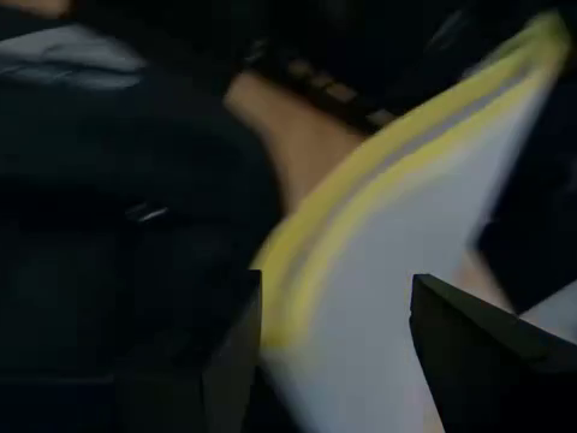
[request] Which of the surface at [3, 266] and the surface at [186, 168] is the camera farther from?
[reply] the surface at [186, 168]
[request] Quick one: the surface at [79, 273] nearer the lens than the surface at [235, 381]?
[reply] no
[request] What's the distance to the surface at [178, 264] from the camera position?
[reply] 0.142 m
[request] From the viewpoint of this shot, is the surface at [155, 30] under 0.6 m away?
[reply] yes
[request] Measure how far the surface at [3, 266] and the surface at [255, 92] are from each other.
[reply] 0.488 m
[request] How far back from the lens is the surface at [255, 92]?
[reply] 0.568 m
